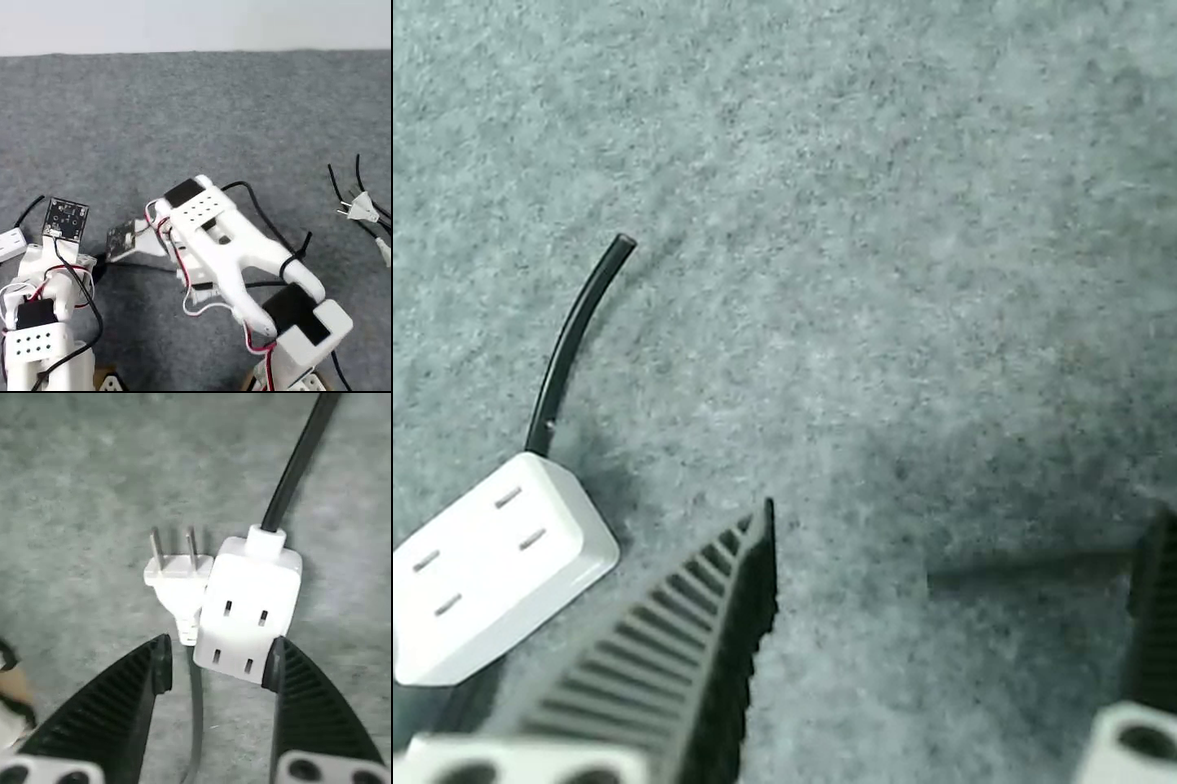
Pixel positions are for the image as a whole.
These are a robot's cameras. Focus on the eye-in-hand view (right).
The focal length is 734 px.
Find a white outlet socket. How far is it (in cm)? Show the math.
Position in the image: (488, 564)
Edges: (437, 515), (528, 632)
Size in pixels = √((528 - 437)² + (632 - 515)²) = 148 px
True size ≈ 3.0 cm
Depth = focal length × true size / size in pixels = 734 × 3.0 / 148 = 14.9 cm
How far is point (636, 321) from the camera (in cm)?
17.3
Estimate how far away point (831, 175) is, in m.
0.169
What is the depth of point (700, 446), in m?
0.160
